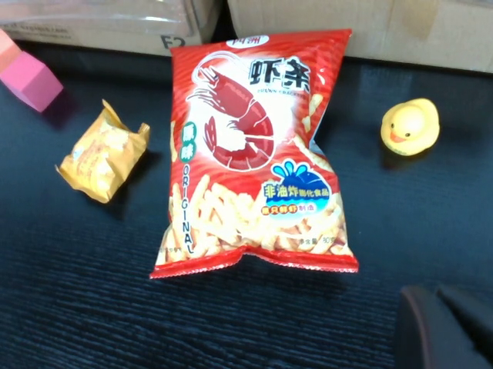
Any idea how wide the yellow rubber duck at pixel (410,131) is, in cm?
My estimate is 4.9 centimeters.

